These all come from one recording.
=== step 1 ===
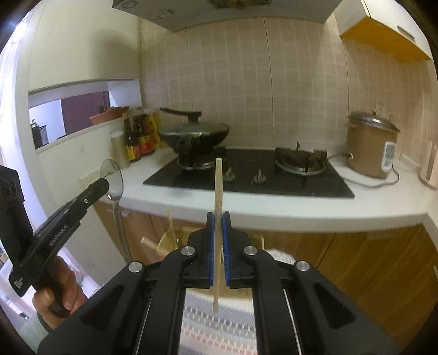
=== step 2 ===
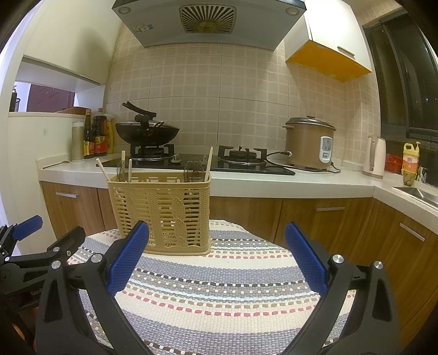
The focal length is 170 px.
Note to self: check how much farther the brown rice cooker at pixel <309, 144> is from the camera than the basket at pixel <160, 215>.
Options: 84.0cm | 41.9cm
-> 41.9cm
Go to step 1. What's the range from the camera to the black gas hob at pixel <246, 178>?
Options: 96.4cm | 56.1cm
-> 56.1cm
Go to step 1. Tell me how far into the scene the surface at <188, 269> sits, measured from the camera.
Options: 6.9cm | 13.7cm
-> 6.9cm
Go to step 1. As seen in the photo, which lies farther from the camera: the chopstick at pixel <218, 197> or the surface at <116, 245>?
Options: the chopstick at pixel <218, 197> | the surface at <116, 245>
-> the surface at <116, 245>
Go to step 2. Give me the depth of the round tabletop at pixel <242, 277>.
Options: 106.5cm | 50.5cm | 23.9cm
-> 23.9cm
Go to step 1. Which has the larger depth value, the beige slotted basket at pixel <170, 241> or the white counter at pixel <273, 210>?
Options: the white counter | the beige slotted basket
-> the white counter
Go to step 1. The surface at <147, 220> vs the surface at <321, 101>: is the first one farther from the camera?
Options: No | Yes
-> No
